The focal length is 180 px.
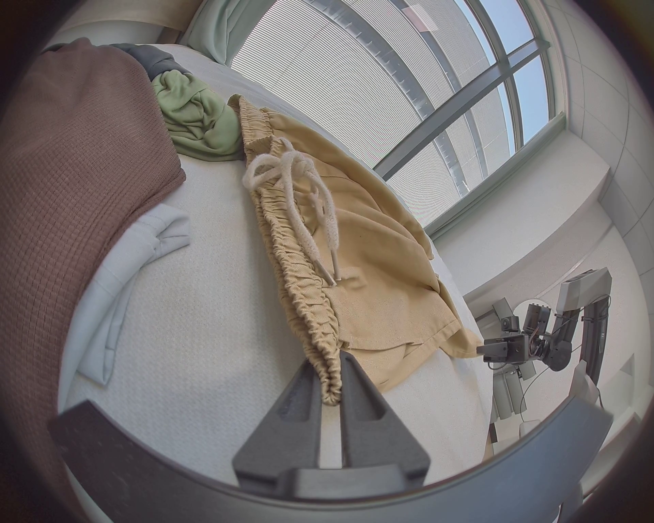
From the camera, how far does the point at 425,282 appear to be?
0.779ft

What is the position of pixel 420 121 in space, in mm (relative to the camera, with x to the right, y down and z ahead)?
(741, -1111, 1060)

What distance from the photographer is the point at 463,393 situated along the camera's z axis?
0.199 m

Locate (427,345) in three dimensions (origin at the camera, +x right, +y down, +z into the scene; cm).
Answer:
(11.0, 9.1, 16.6)

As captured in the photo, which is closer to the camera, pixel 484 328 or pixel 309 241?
pixel 309 241

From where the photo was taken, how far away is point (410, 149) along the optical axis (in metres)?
1.148

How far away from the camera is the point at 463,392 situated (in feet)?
0.668

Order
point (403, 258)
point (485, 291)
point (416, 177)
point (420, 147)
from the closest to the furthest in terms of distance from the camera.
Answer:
point (403, 258) → point (420, 147) → point (416, 177) → point (485, 291)

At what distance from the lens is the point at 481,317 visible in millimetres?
1843

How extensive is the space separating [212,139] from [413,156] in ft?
5.034

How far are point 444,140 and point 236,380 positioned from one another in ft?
5.965

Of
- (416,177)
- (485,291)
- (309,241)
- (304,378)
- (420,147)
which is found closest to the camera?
(304,378)

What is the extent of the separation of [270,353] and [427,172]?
181.0cm

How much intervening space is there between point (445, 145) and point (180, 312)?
184.4 cm

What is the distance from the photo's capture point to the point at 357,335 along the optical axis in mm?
117

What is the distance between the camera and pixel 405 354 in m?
0.145

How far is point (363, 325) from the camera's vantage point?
127 millimetres

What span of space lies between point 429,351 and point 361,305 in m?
0.105

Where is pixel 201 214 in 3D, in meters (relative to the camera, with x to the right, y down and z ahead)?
(-0.078, -0.030, 0.093)

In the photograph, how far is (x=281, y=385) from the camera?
7.2 cm

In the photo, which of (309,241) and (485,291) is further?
(485,291)

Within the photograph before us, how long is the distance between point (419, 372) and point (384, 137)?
150.3 cm

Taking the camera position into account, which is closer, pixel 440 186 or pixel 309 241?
pixel 309 241
